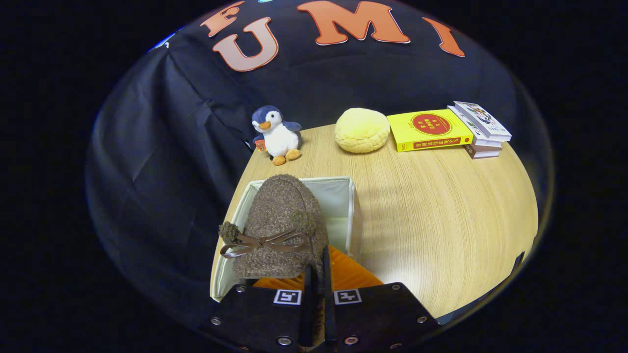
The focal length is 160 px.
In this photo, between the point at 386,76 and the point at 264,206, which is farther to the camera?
the point at 386,76

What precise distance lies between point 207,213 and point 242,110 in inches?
27.31

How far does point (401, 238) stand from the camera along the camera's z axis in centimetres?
29.8

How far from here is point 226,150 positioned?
829 millimetres

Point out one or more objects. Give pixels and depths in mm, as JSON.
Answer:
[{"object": "wooden table", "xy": [441, 220], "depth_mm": 283}, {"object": "yellow book", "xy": [427, 129], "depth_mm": 393}, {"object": "thin ribbon bow", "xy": [262, 243], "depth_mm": 113}, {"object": "storage box", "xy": [343, 196], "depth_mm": 266}, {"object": "round yellow cushion", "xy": [361, 129], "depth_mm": 406}, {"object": "shoe", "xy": [280, 225], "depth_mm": 129}]

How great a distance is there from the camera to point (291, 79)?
54.1 centimetres

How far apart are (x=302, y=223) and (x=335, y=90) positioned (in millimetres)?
646

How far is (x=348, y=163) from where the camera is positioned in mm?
477

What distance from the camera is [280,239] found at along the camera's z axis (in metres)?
0.118

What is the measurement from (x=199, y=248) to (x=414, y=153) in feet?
3.486

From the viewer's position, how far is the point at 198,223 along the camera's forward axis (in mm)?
675

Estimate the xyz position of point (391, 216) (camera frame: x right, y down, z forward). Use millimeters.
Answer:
(168, 89, 339)

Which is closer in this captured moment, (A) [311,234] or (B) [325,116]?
(A) [311,234]

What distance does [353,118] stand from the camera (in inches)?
16.37

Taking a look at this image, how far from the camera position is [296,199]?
0.496 ft

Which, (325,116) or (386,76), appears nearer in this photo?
(386,76)

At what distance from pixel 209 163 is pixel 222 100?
1.387ft

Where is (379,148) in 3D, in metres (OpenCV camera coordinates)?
(0.191, -0.124, 0.474)
